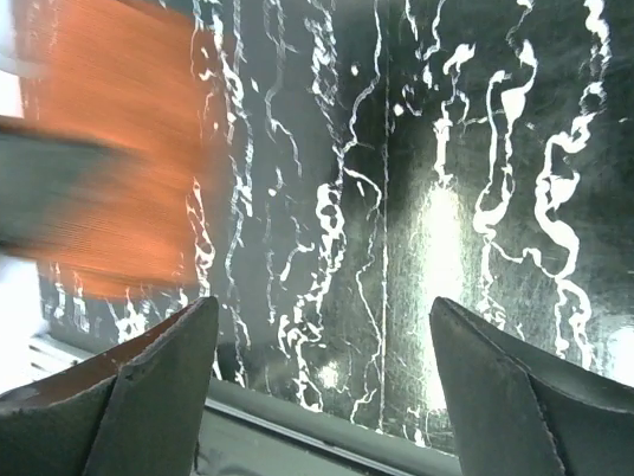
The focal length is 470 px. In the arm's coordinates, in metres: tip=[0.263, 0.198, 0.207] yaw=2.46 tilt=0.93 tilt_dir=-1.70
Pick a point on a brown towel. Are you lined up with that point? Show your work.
Brown towel: at (118, 85)
Where the gripper would land, going straight down: (497, 247)
Gap right in the picture ≈ -0.124 m
Gap up in the picture ≈ 0.088 m
Picture right, in the arm's axes = (cos(yaw), sin(yaw)) = (cos(2.46), sin(2.46)) = (-0.777, 0.630)
Picture up, in the arm's axes = (-sin(yaw), cos(yaw)) = (-0.630, -0.777)
Move = gap right × picture right + gap up × picture up = -0.124 × (-0.777, 0.630) + 0.088 × (-0.630, -0.777) = (0.041, -0.146) m
Goal = tip + move = (0.263, 0.198) + (0.041, -0.146) = (0.304, 0.052) m
Length of the move = √(0.041² + (-0.146)²) = 0.152 m
Lined up (within 0.02 m)? 0.152 ≥ 0.02, so no
